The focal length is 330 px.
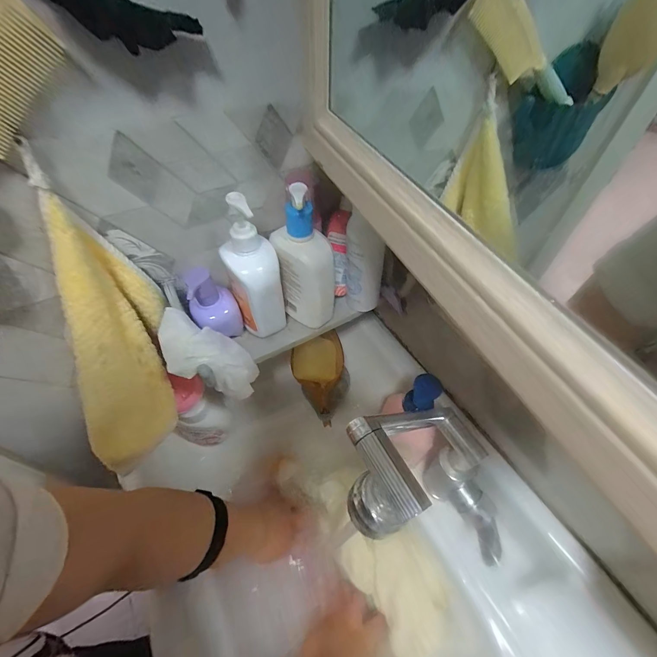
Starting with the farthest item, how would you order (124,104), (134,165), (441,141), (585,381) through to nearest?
1. (441,141)
2. (134,165)
3. (124,104)
4. (585,381)

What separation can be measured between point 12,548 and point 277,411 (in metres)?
0.390

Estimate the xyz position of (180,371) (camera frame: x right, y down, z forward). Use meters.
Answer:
(-0.153, 0.045, 0.340)

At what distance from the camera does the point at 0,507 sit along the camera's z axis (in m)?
0.205

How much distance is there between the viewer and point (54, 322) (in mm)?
384

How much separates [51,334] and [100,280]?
130 mm

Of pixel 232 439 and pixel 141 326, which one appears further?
pixel 232 439

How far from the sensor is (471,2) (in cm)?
30.2

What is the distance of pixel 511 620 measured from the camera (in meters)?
0.405

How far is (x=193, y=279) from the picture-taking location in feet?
1.208

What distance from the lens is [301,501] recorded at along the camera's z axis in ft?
1.732

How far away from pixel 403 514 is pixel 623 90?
23.92 inches

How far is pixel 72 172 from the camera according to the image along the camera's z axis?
0.977ft

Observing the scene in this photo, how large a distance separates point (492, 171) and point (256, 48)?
1.011 feet

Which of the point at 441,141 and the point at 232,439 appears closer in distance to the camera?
the point at 441,141

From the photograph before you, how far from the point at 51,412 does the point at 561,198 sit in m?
0.863

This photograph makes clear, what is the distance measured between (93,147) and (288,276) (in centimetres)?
22.2

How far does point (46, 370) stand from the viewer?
420 millimetres

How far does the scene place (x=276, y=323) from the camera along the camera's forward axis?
447mm

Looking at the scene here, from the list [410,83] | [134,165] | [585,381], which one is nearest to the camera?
[585,381]

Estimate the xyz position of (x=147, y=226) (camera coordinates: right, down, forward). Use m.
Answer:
(-0.200, -0.112, 0.361)

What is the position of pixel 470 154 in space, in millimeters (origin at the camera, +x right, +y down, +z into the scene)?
(184, -226, 424)

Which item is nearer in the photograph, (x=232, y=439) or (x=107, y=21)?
(x=107, y=21)
